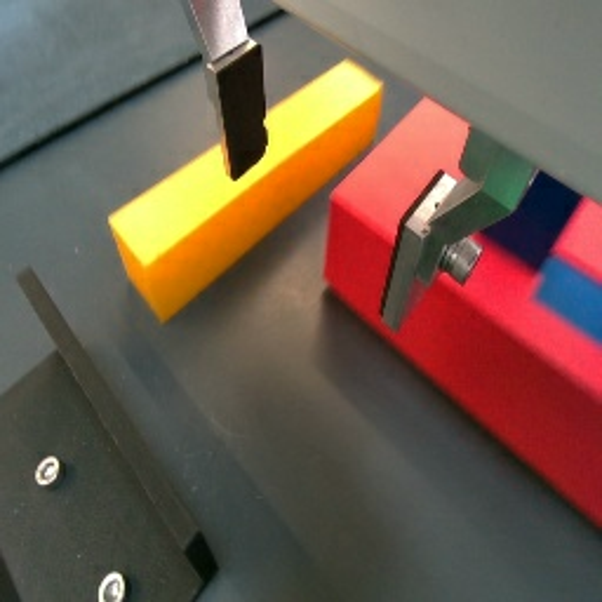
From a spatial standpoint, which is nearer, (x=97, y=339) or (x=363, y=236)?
(x=363, y=236)

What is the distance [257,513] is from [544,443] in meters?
0.13

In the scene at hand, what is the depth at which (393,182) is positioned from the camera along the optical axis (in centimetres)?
18.9

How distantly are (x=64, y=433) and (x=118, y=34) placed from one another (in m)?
0.26

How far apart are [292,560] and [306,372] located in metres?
0.07

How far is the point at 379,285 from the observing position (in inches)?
7.40

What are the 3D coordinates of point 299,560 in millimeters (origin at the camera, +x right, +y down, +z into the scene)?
(2, 82, 153)

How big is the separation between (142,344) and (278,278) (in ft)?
0.27

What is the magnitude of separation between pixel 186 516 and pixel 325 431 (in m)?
0.08

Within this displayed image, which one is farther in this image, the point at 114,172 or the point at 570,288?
the point at 114,172

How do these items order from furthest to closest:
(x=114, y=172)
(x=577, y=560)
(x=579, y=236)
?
(x=114, y=172) > (x=579, y=236) > (x=577, y=560)

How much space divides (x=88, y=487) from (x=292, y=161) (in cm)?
17.0

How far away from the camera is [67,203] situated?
0.25 m

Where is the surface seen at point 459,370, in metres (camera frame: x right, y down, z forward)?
(0.080, 0.025, 0.176)

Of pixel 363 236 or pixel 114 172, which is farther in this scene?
pixel 114 172

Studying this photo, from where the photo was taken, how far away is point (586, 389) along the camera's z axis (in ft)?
0.45

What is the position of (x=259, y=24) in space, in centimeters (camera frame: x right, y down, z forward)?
(-3.7, -22.4, 39.3)

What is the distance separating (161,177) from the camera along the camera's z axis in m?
0.27

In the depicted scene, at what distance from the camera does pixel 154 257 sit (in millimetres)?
182

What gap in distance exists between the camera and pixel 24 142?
0.890 feet

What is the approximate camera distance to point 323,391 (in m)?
0.19

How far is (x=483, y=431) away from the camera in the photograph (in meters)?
0.18

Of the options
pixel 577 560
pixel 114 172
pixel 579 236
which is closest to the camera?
pixel 577 560
